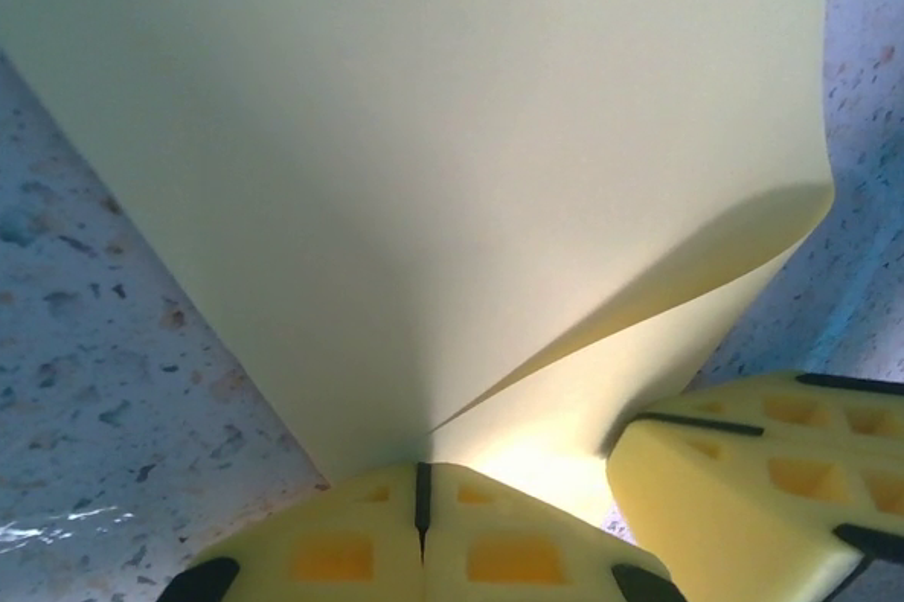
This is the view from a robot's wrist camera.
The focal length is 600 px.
Is the paper sheet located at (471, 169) less than 11 centimetres from the gripper's fingertips? Yes or no?
=> yes
